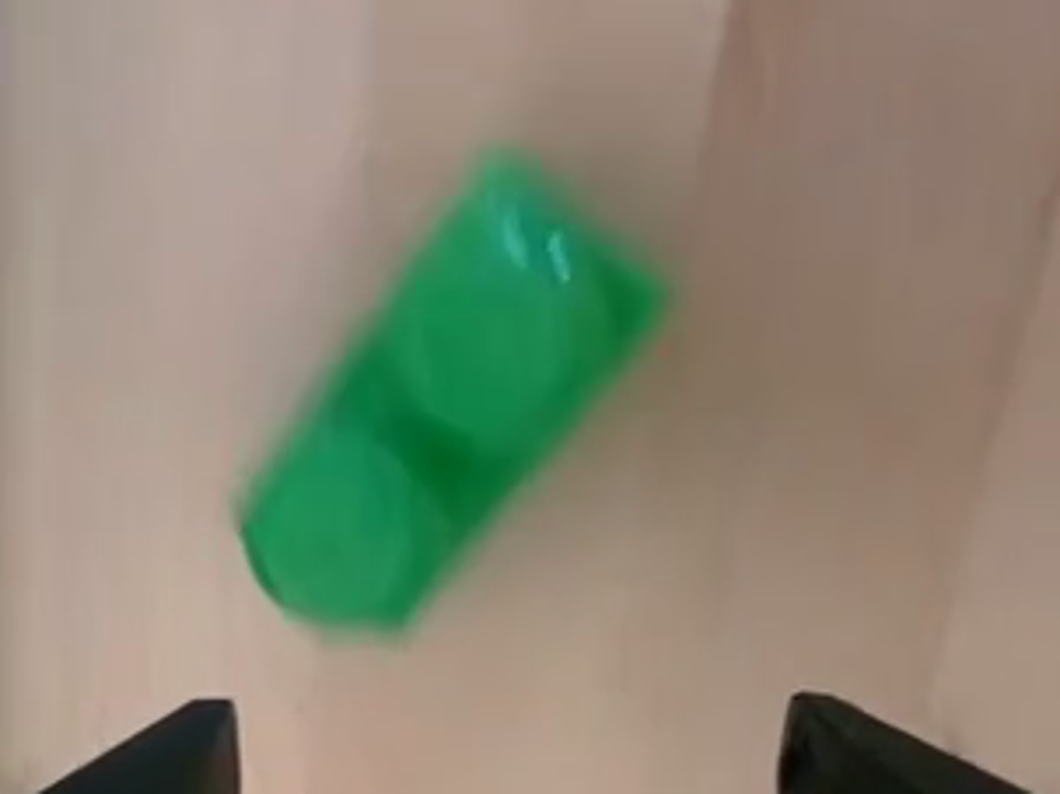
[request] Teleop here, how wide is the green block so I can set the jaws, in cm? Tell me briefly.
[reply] It's about 2.7 cm across.
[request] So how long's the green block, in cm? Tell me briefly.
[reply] Looks like 6.4 cm.
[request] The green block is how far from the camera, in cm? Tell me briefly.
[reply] Somewhere near 13.1 cm.
